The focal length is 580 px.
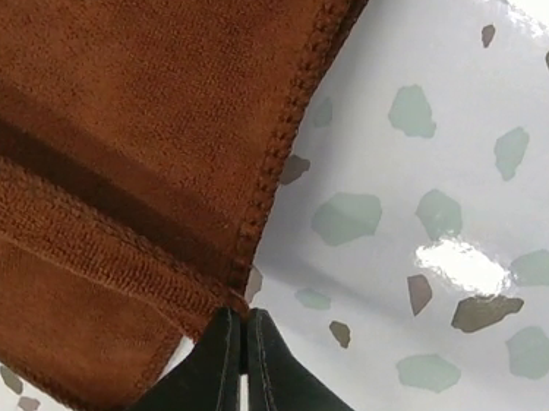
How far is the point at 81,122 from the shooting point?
0.168 m

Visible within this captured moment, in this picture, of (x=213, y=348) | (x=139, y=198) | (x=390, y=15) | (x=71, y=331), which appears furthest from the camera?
(x=71, y=331)

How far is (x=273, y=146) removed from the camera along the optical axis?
16.0 cm

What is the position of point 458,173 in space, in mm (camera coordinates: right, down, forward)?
(50, -9, 160)

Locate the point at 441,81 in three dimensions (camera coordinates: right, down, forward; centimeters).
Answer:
(4.3, -3.2, 15.3)

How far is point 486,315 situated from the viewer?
172 millimetres

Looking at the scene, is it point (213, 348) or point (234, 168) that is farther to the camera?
point (234, 168)

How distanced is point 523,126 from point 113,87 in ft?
0.364

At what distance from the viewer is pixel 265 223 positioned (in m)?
0.166

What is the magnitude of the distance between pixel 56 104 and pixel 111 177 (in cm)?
2.6

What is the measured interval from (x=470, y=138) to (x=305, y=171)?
45 millimetres

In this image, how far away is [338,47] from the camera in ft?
0.504

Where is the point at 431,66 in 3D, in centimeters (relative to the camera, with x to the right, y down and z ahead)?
(4.0, -3.5, 15.2)

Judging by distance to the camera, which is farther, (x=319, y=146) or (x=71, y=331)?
(x=71, y=331)

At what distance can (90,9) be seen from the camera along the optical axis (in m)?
0.159

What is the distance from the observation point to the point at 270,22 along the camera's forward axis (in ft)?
0.502

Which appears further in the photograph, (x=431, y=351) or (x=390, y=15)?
(x=431, y=351)

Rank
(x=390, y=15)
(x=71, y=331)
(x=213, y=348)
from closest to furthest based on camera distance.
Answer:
(x=213, y=348) → (x=390, y=15) → (x=71, y=331)

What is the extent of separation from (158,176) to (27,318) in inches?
3.21

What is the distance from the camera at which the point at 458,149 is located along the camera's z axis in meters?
0.158

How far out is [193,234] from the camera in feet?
0.556

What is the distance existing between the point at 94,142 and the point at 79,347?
7.8 cm

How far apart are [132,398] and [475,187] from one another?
0.139 metres
